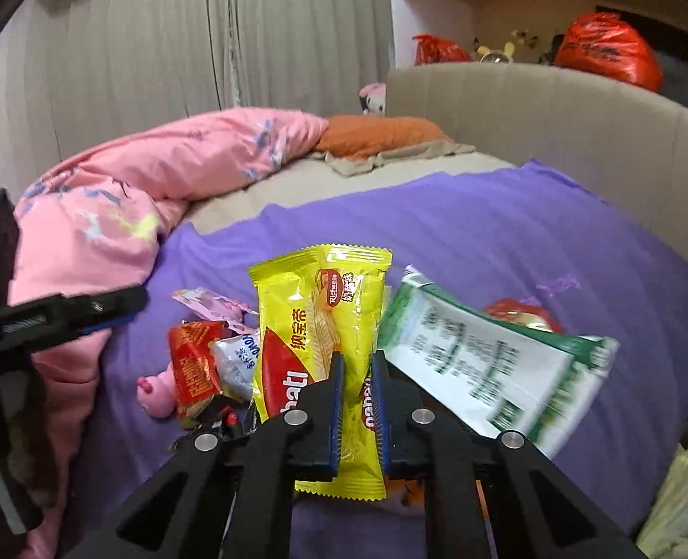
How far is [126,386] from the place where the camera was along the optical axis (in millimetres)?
206

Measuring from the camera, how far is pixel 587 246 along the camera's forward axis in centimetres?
31.9

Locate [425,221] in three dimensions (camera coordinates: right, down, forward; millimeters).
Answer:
(119, -86, 412)

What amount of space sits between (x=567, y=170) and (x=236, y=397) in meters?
0.84

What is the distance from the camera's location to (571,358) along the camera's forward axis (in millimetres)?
92

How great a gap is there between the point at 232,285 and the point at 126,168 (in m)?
0.34

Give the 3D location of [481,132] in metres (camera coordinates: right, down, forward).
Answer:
(0.450, -0.493, 0.801)

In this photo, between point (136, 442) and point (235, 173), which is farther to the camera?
point (235, 173)

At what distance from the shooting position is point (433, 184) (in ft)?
1.80

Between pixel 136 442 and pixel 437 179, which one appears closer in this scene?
pixel 136 442

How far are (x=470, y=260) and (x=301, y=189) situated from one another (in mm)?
408

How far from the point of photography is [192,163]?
0.51 metres

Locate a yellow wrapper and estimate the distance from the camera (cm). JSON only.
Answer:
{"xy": [322, 311], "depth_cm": 13.5}

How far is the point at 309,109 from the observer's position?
1789 millimetres

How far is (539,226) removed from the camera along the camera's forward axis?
375mm

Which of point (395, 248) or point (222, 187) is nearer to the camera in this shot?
point (395, 248)

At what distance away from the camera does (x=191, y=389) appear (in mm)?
174

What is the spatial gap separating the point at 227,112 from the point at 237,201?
308 mm
